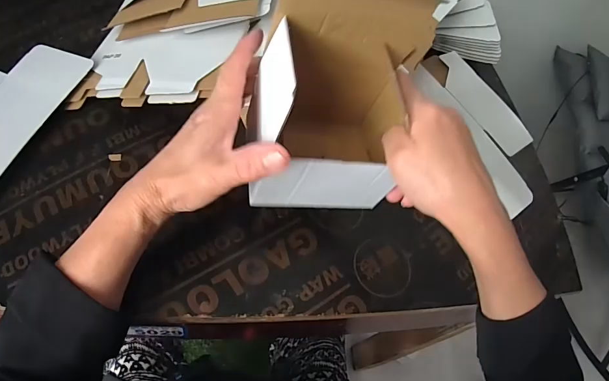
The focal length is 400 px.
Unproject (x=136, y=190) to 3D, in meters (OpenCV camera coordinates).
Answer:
(-0.119, -0.001, 0.269)

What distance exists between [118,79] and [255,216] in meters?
0.224

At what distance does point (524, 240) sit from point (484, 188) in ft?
0.878

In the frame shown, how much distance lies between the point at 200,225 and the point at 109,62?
23.9 centimetres

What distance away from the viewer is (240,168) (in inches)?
9.53

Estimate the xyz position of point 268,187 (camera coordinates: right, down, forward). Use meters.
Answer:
(-0.030, -0.003, 0.331)

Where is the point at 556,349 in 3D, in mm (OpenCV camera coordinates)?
(219, 125, 271)

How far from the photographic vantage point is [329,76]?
33.2 cm

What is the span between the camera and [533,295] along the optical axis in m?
0.261

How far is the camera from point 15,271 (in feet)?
0.981

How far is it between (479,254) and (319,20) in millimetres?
197

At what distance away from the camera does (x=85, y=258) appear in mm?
257

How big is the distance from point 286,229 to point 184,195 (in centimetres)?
14.9

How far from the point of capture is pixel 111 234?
261 millimetres

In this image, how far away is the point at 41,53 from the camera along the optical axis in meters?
0.417

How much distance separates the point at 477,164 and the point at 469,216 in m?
0.039

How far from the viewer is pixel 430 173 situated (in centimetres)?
26.1

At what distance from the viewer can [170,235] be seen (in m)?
0.366
